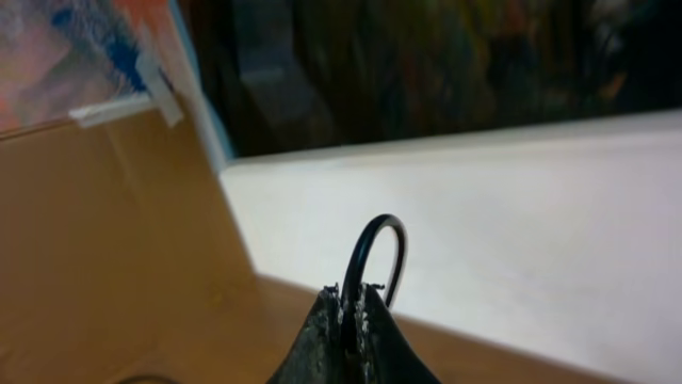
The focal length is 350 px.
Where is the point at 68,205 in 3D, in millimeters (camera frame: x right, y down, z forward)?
(-624, 34, 794)

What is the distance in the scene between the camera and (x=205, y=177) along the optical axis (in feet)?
3.333

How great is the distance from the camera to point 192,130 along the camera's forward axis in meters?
1.002

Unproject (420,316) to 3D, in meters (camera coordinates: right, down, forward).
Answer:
(0.172, 0.262, 0.720)

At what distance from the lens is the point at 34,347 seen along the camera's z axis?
0.744 meters

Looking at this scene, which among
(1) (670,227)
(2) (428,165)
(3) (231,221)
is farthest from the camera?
(3) (231,221)

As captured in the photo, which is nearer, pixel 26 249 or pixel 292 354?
pixel 292 354

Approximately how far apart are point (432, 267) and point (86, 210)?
31.44 inches

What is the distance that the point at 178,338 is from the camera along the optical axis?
906 mm

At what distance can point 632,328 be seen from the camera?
46.6 centimetres

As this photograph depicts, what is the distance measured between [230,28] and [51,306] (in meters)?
0.814

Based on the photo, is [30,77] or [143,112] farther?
[143,112]

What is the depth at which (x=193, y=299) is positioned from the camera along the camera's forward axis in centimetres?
98.4

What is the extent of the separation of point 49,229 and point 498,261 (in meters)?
0.930

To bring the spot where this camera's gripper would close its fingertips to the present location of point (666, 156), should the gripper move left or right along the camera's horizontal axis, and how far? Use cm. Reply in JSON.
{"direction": "right", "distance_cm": 36.3}

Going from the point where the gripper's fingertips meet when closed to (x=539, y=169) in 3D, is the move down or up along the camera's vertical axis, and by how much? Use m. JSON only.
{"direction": "up", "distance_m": 0.064}

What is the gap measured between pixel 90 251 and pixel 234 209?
1.241ft

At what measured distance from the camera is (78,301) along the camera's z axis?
2.621 ft

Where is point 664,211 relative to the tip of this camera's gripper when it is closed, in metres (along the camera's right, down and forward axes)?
(0.379, -0.010, 0.302)

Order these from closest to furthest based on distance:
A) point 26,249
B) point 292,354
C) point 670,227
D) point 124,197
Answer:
point 292,354
point 670,227
point 26,249
point 124,197

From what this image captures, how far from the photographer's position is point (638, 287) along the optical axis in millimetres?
443

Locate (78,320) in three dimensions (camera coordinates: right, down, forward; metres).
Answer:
(-0.605, 0.303, 0.798)

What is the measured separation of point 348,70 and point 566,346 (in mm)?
706

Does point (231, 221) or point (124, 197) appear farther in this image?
point (231, 221)

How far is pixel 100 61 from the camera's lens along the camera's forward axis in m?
0.869

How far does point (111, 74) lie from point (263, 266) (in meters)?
0.671

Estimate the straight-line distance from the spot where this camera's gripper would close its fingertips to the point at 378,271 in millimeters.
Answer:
671
